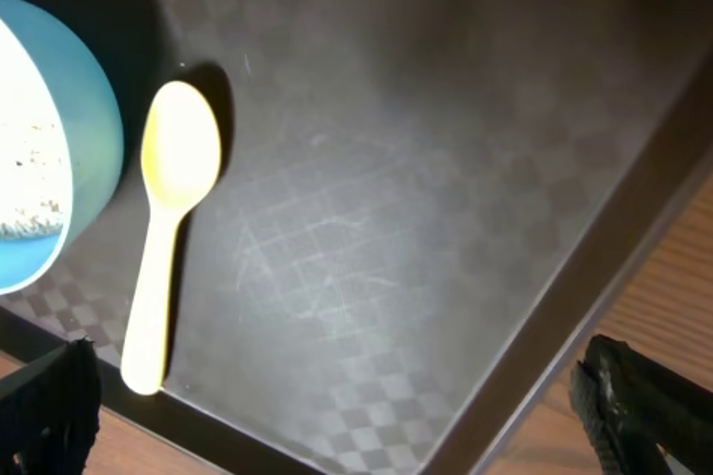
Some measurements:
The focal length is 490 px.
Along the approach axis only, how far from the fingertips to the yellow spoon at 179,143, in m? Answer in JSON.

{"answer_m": 0.113}

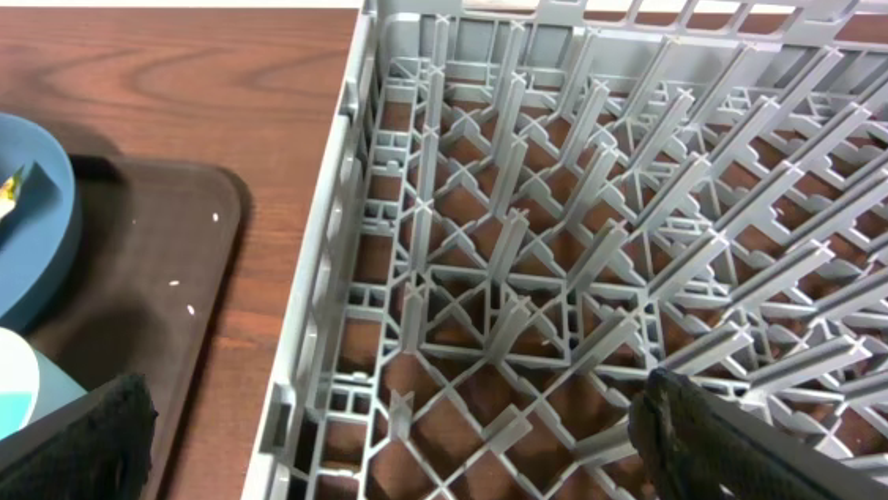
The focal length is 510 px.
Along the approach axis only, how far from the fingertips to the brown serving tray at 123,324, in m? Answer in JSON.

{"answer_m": 0.212}

